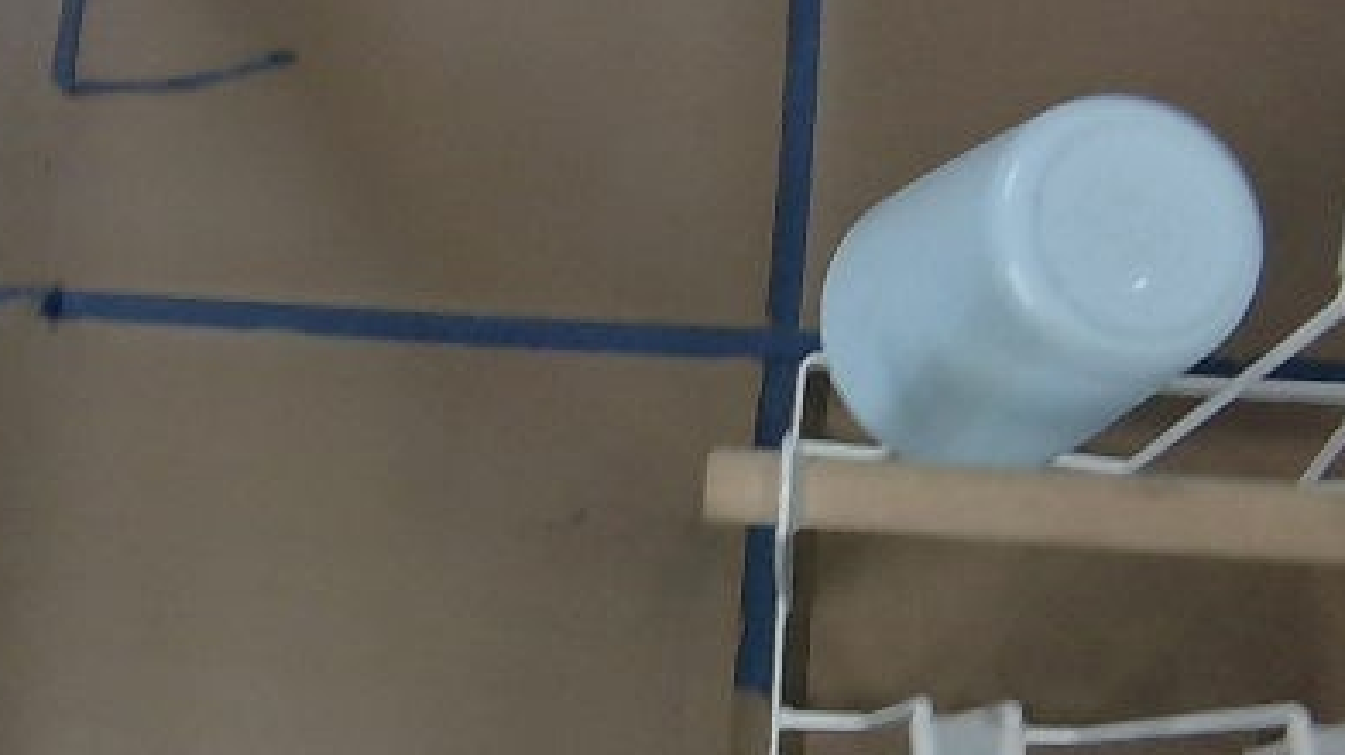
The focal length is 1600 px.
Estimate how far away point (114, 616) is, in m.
0.492
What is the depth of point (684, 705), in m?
0.460
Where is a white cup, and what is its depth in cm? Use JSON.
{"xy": [1027, 289], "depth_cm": 30.4}
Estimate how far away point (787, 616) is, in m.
0.454
